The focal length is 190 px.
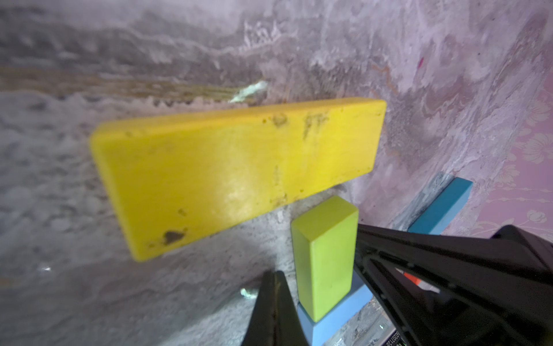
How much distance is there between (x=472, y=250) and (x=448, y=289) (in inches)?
0.91

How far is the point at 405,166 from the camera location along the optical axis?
0.14 metres

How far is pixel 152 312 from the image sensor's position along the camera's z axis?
0.07 meters

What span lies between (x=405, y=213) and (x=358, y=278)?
74 millimetres

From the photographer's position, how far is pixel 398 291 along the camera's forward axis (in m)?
0.11

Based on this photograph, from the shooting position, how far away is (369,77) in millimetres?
86

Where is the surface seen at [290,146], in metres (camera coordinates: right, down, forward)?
(0.005, -0.007, 0.057)

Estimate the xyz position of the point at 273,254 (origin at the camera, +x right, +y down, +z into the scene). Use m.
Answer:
(0.000, 0.037, 0.092)

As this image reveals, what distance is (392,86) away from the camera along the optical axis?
0.319ft

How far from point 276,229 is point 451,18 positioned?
5.52 inches

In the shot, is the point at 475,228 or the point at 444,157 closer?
the point at 444,157

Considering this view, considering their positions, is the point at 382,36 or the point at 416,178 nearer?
the point at 382,36

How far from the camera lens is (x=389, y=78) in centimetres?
9.4

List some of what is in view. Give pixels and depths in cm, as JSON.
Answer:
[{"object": "yellow block", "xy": [234, 176], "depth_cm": 5.0}, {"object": "lime green block", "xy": [324, 263], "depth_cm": 9.0}]

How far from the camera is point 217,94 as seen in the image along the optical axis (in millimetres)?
55

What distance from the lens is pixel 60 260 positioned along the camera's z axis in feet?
0.16

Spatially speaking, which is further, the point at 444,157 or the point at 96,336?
the point at 444,157

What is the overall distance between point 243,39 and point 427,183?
193 mm
